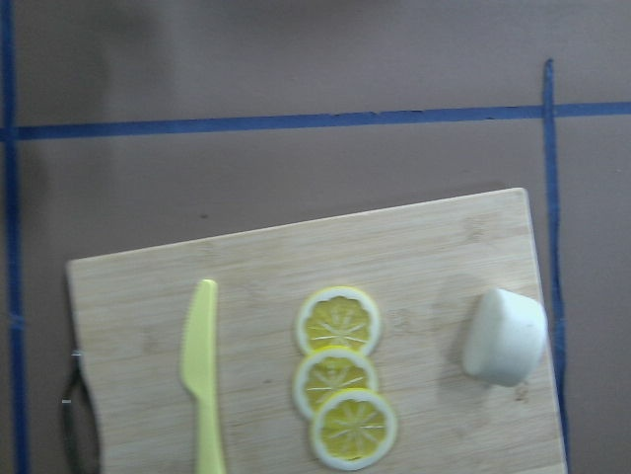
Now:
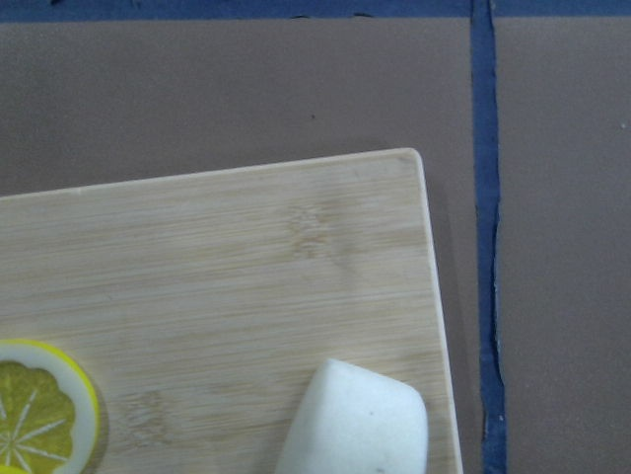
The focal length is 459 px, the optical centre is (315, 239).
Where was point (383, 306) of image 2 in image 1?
[510, 264]
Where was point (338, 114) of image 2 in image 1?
[479, 169]
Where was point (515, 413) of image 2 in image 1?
[569, 316]
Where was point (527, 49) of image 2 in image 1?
[571, 133]
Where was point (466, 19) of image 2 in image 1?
[541, 119]
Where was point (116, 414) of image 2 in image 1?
[387, 320]
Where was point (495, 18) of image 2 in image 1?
[555, 118]
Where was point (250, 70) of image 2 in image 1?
[435, 148]
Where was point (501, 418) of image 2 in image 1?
[561, 319]
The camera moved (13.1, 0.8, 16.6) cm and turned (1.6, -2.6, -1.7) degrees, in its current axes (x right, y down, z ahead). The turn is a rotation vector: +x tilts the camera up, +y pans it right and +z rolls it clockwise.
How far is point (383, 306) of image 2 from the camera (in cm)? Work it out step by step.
Match in image 1: (510, 264)
Lens distortion: small
Corrected for the turn = (510, 264) rotated by (-1.6, 2.6, 1.7) degrees = (534, 284)
Disparity in x = 534 − 383 = 151 px
Pixels from centre = 534 − 315 = 219 px
Depth = (focal length × move right − pixels from centre × move ahead) ÷ disparity = (459 × 13.1 − 219 × 16.6) ÷ 151 = (6012.9 − 3635.4) ÷ 151 = 2377.5 ÷ 151 = 15.7 cm
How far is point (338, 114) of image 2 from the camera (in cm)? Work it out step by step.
Match in image 1: (479, 169)
Lens distortion: small
Corrected for the turn = (479, 169) rotated by (-1.6, 2.6, 1.7) degrees = (504, 186)
Disparity in x = 504 − 338 = 166 px
Pixels from centre = 504 − 315 = 189 px
Depth = (focal length × move right − pixels from centre × move ahead) ÷ disparity = (459 × 13.1 − 189 × 16.6) ÷ 166 = (6012.9 − 3137.4) ÷ 166 = 2875.5 ÷ 166 = 17.3 cm
